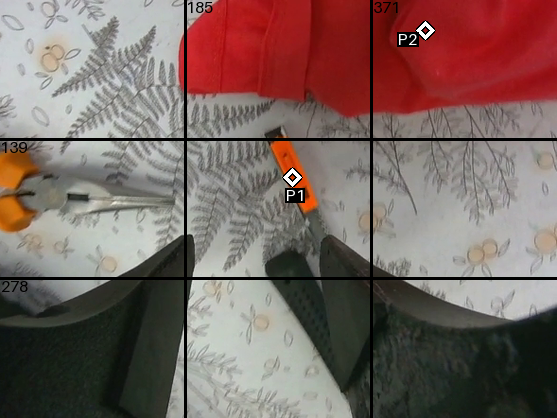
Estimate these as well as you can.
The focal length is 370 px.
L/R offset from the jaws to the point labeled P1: 2 cm right
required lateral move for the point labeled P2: right
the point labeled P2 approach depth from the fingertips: 4 cm
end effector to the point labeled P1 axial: 4 cm
